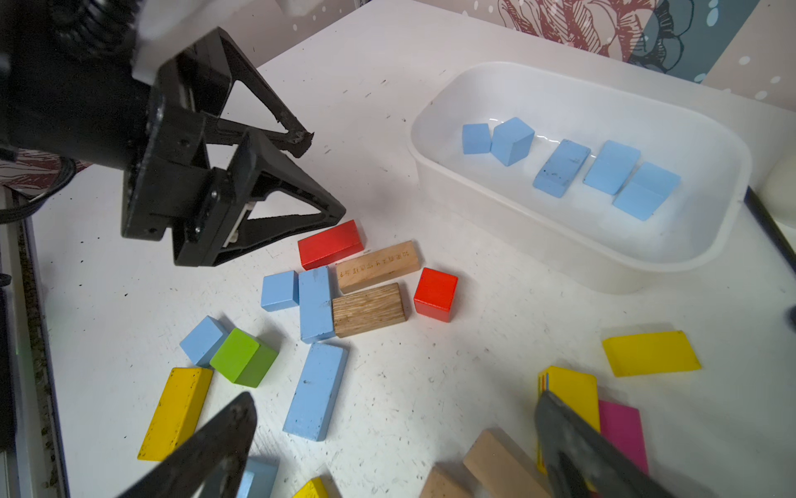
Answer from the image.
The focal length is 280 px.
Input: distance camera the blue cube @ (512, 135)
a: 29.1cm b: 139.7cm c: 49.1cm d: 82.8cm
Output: a
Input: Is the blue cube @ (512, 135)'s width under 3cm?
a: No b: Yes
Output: a
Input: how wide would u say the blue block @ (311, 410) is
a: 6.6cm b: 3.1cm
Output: b
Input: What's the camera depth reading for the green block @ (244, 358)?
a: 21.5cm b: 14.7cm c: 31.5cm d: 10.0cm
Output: a
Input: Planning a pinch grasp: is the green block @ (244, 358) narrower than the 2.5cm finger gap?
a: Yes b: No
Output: b
